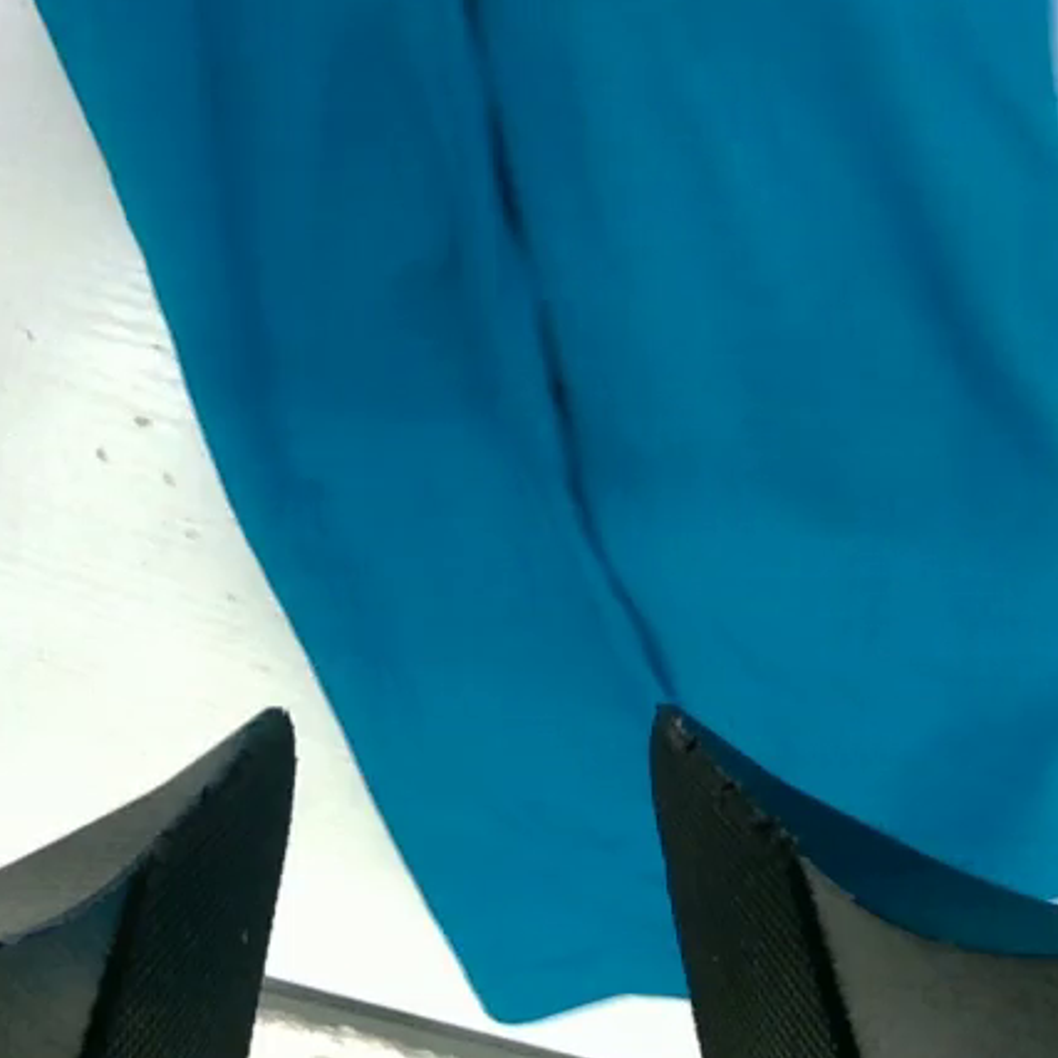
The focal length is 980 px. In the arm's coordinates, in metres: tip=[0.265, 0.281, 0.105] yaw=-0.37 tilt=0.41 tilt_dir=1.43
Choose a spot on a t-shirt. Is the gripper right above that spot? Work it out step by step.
T-shirt: at (761, 432)
Going straight down, the gripper lands at: (516, 491)
Error right in the image ≈ 0.055 m
Error up in the image ≈ 0.017 m
Image right, in the arm's axes = (cos(yaw), sin(yaw)) = (cos(-0.37), sin(-0.37)) = (0.932, -0.362)
Image up, in the arm's axes = (-sin(yaw), cos(yaw)) = (0.362, 0.932)
Move = error right × image right + error up × image up = 0.055 × (0.932, -0.362) + 0.017 × (0.362, 0.932) = (0.057, -0.004) m
Target = tip + move = (0.265, 0.281) + (0.057, -0.004) = (0.322, 0.277) m
Distance to move = √(0.057² + (-0.004)²) = 0.057 m
Lined up (within 0.02 m)? 0.057 ≥ 0.02, so no
